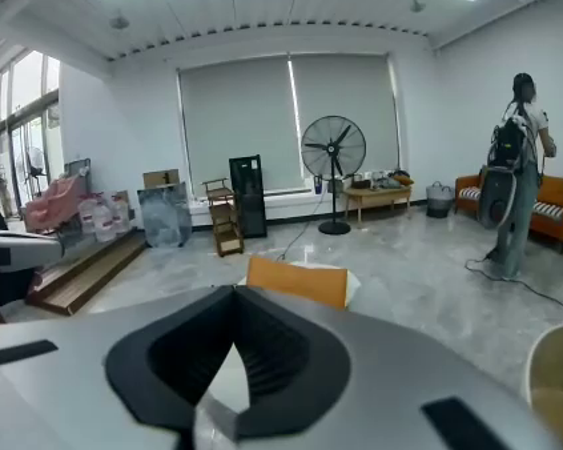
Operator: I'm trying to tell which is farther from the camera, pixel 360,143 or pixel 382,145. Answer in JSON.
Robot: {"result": "pixel 382,145"}
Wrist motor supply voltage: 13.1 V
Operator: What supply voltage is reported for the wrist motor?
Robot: The reported supply voltage for the wrist motor is 13.1 V.
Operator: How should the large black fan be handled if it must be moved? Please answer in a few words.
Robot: Unplug it and hold the pole.
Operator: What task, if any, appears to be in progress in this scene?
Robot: No specific task is evident, although a person wearing a backpack is standing at the right side of the room.
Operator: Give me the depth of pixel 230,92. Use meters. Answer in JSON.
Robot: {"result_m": 2.6}
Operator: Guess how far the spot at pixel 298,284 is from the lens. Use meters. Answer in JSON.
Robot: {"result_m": 1.0}
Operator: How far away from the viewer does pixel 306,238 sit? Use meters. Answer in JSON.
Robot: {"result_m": 2.6}
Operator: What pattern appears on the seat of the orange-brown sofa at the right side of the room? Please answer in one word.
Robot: Striped
